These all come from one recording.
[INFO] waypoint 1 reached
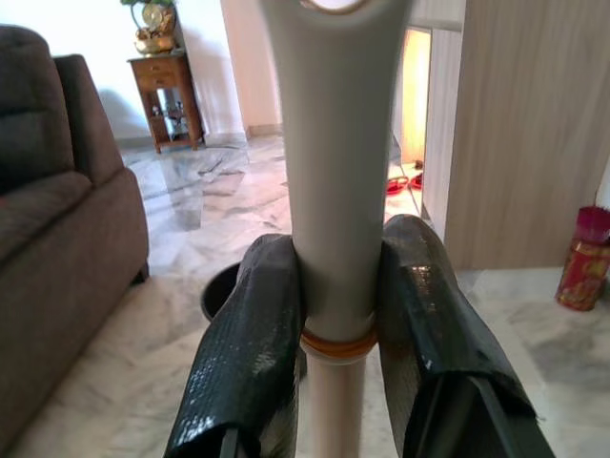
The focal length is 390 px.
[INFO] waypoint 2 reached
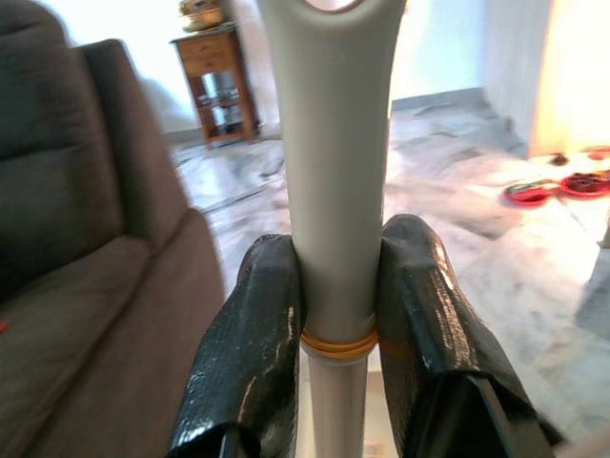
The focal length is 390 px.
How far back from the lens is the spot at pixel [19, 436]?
41.6 centimetres

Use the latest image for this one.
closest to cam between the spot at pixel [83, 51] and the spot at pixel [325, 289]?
the spot at pixel [325, 289]

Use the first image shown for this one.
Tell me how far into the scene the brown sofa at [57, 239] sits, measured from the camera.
94.8 centimetres

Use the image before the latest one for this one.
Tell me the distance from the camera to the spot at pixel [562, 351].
99.3 centimetres

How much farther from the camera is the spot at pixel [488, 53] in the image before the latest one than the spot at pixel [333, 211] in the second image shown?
88.8 centimetres

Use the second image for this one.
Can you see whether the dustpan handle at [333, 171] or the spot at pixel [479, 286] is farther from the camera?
the spot at pixel [479, 286]

